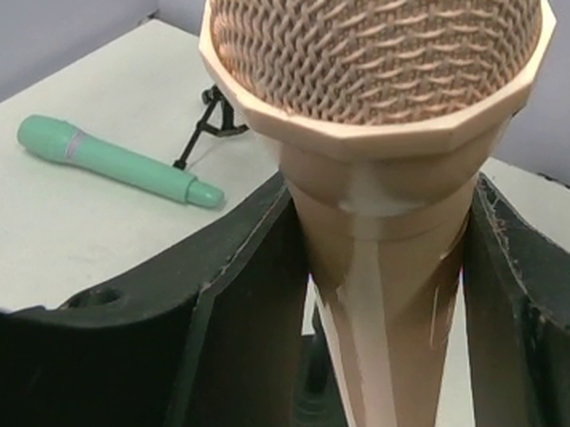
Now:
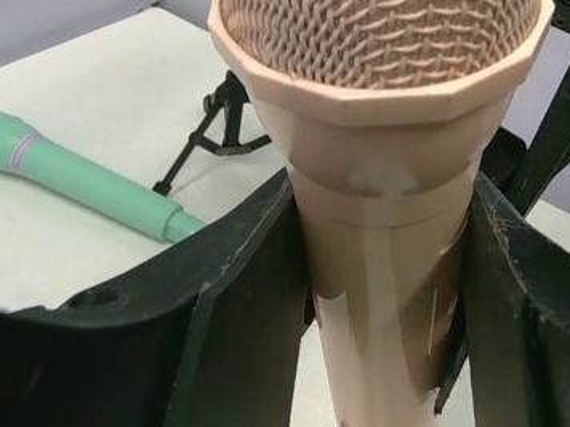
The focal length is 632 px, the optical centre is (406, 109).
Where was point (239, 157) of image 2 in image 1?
[235, 137]
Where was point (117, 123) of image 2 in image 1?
[137, 118]
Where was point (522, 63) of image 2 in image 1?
moved
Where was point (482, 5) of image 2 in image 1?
moved
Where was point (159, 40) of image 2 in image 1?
[160, 47]
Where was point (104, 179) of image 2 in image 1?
[137, 162]
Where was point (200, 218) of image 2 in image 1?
[211, 184]
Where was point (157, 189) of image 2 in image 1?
[176, 165]
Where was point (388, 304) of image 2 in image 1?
moved
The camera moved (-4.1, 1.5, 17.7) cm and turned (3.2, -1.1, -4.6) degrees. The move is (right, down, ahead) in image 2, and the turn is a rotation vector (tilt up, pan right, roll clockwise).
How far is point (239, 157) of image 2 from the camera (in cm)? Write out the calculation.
In image 1: (235, 137)
Lens distortion: small
With the camera's turn undone = (235, 137) rotated by (-3.2, 1.1, 4.6) degrees = (244, 159)
Disparity in x = 244 - 239 = 5 px, too small to triangulate
Depth by eye ≈ 61.8 cm
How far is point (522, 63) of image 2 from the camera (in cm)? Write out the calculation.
In image 1: it moved, so can't triangulate
Depth by eye ≈ 8.3 cm
